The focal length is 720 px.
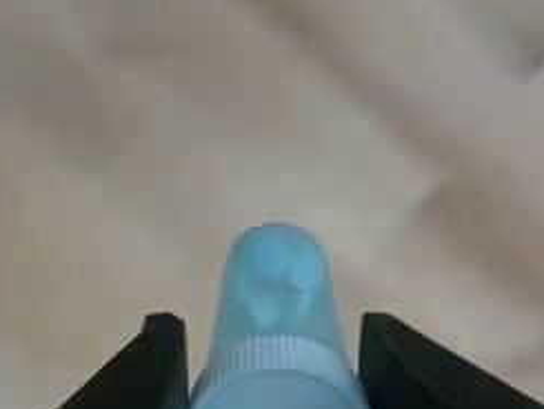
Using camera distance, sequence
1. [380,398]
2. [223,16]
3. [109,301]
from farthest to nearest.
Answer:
[109,301]
[223,16]
[380,398]

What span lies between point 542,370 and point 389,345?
205 mm

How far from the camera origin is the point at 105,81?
22.3cm

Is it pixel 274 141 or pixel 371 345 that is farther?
pixel 274 141

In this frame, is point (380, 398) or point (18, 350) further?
point (18, 350)

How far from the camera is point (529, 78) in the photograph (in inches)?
9.52

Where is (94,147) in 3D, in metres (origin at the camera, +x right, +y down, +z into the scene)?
(-0.057, -0.018, 0.228)

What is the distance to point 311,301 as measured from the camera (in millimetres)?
129

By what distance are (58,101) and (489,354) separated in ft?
0.578

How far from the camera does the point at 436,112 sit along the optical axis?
0.789ft

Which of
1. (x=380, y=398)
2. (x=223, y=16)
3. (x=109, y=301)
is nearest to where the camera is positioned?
(x=380, y=398)

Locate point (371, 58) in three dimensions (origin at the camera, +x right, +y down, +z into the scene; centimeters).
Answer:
(3.1, -4.6, 23.3)

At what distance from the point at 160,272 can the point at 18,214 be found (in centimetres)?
5.0

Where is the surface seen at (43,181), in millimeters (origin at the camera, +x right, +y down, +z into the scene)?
(-74, -8, 229)

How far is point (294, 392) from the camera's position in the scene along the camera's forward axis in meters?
0.098

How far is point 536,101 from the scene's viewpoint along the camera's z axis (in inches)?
9.62

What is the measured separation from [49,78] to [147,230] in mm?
57

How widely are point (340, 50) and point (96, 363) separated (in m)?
0.134

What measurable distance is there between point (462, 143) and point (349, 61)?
4.8 centimetres

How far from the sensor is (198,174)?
9.26 inches

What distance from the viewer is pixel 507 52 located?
23.8cm

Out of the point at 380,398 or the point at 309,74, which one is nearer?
the point at 380,398

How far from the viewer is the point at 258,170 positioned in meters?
0.238
